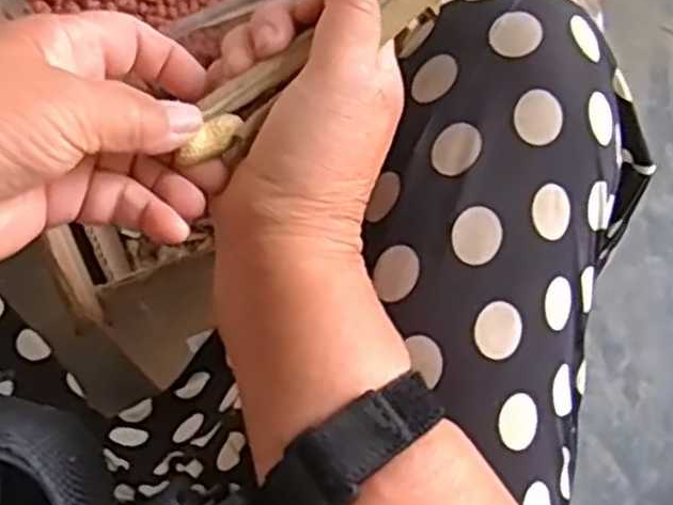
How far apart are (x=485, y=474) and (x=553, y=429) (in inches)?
2.96

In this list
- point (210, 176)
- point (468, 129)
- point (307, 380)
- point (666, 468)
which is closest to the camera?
point (307, 380)

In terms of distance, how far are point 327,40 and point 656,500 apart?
0.638m

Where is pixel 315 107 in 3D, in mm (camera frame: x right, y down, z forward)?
(-8, -52, 301)

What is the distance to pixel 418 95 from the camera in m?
0.378

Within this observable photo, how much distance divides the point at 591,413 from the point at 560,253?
0.483m

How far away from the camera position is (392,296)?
0.345m

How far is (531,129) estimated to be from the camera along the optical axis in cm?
35.5

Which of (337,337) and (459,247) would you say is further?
(459,247)

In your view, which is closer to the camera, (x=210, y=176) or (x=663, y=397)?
(x=210, y=176)

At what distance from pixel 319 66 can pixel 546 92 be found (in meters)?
0.110

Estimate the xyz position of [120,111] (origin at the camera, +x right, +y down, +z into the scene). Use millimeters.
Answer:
(-73, -47, 280)

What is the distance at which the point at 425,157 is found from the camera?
360 millimetres

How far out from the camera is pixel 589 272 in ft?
1.237

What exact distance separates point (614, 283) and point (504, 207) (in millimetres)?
546

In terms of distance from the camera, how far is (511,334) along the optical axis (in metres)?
0.341

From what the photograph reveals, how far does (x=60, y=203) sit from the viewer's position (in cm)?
30.9

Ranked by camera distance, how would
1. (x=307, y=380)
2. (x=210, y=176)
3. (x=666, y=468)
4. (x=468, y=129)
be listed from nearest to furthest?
1. (x=307, y=380)
2. (x=210, y=176)
3. (x=468, y=129)
4. (x=666, y=468)

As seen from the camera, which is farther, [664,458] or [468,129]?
[664,458]

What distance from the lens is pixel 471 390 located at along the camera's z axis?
335 mm

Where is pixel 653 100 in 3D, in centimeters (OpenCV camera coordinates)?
(35.5, -17.0, 93.3)

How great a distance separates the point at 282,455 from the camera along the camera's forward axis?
0.287 m

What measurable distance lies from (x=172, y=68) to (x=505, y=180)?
0.474 ft
